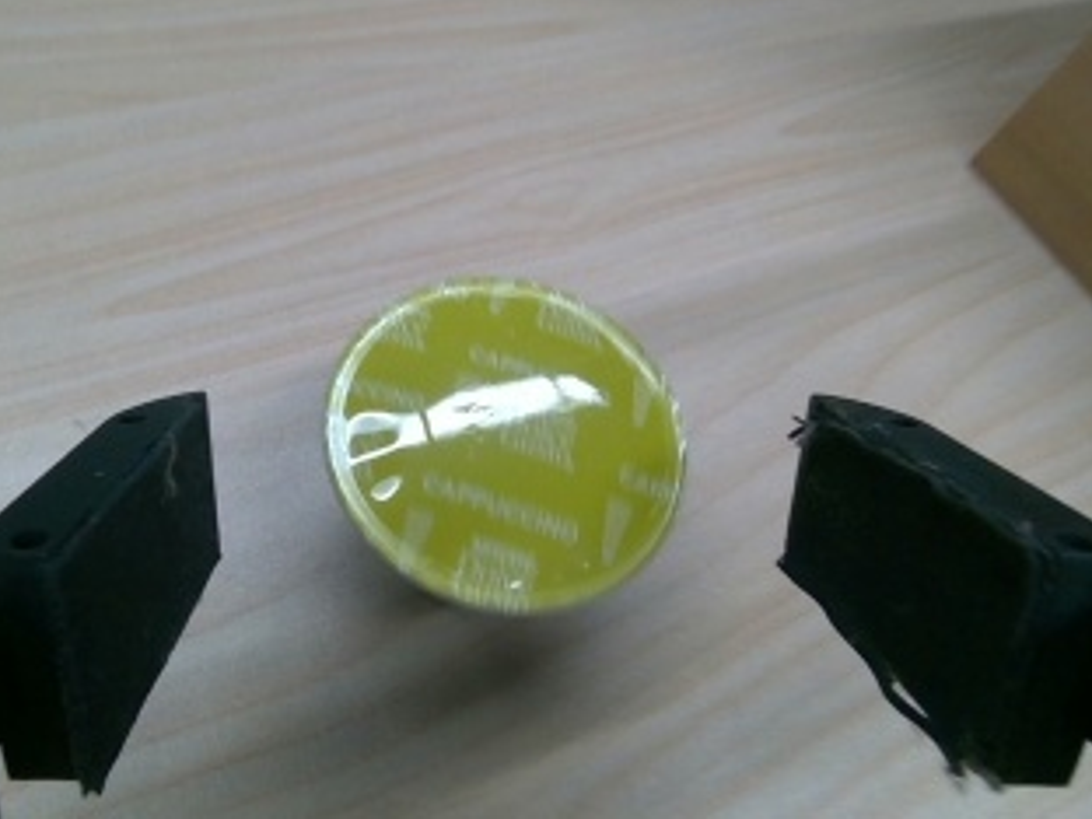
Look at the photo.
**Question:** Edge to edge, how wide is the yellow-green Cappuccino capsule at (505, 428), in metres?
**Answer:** 0.048 meters

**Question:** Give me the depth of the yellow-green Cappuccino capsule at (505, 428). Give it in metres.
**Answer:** 0.101 meters

